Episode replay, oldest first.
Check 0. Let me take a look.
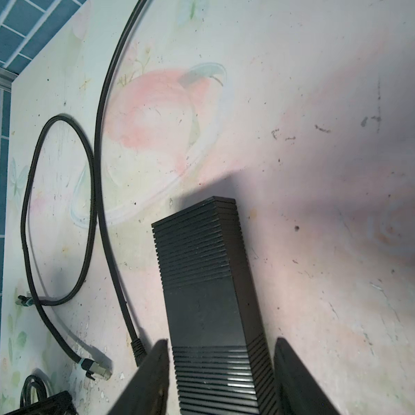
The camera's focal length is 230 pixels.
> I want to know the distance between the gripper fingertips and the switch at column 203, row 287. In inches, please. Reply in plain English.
Around 2.5 inches to the switch at column 203, row 287.
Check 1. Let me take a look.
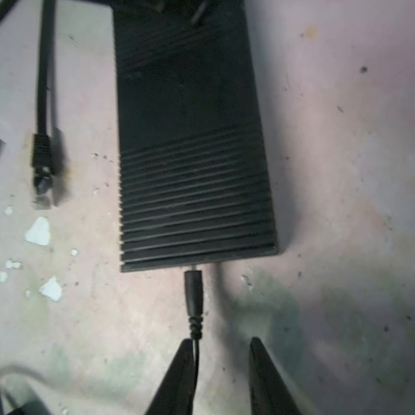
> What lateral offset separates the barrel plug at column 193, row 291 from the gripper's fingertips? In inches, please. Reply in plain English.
That's 0.4 inches left.
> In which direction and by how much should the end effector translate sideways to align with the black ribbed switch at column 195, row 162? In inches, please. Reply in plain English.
Probably 0.3 inches left.
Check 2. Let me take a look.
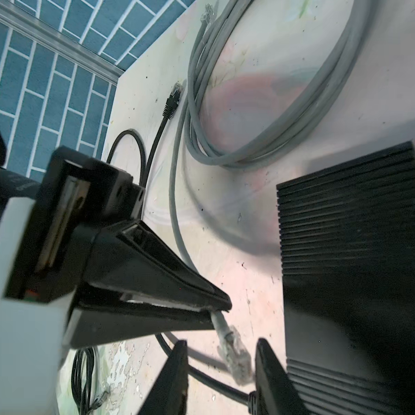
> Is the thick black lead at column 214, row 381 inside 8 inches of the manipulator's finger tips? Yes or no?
yes
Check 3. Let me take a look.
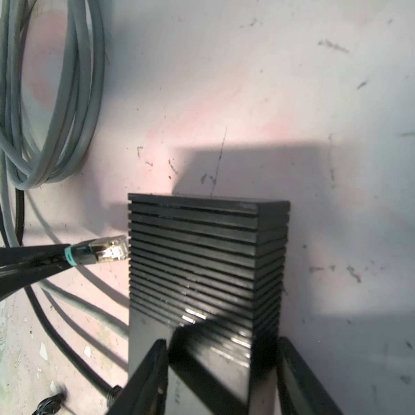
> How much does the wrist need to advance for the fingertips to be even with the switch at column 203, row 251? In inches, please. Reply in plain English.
0.2 inches from the fingertips.
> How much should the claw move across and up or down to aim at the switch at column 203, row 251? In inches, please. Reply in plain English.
Slide 0.1 inches left and 1.6 inches up.
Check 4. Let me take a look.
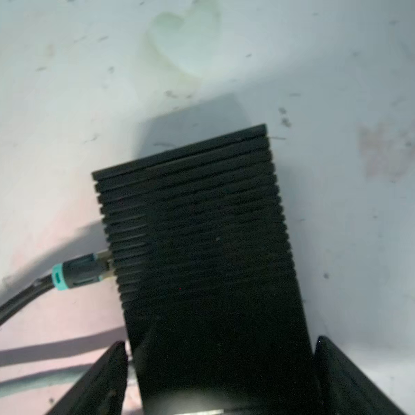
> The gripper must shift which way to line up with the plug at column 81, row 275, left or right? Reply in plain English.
I'd say left.
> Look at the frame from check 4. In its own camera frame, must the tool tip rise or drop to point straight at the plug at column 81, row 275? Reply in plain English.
Head up to aim at the plug at column 81, row 275.
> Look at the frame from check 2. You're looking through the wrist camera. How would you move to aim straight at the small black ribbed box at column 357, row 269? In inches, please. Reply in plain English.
Go 2.5 inches right and 0.9 inches up.
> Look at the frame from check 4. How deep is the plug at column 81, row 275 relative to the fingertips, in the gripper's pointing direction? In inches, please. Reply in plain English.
Around 0.7 inches to go.
